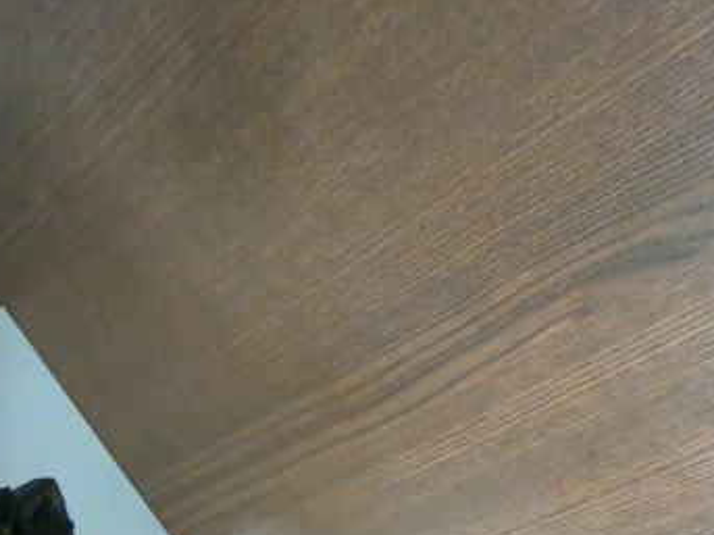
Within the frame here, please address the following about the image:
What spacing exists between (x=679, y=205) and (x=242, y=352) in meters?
0.201

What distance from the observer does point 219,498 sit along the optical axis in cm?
35.2

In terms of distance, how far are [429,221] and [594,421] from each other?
0.107 metres

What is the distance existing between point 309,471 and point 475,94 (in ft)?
0.631

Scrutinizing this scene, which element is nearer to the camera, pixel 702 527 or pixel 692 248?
pixel 692 248

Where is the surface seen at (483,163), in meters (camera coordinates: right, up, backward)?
(0.050, 0.041, -0.264)

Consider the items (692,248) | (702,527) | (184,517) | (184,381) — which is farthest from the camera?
(184,517)

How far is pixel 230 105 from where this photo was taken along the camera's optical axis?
11.58 inches

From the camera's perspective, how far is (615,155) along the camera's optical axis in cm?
24.7

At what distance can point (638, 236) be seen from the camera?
0.251 metres

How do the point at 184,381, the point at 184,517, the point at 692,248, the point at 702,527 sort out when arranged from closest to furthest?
1. the point at 692,248
2. the point at 702,527
3. the point at 184,381
4. the point at 184,517

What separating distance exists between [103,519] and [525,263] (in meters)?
0.248

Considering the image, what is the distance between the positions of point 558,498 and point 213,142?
21.7 centimetres

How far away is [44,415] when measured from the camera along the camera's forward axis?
0.351 meters

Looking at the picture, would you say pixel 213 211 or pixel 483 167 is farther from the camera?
pixel 213 211

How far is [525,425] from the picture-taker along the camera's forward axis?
0.285 m

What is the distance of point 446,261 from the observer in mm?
279

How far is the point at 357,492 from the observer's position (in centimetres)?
32.2

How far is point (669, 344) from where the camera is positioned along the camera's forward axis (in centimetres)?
25.7

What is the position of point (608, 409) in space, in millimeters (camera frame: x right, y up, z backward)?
(104, -58, -271)

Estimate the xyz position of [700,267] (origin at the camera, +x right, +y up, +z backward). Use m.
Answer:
(0.129, 0.000, -0.246)

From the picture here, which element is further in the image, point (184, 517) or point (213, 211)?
point (184, 517)

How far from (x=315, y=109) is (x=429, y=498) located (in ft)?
0.597
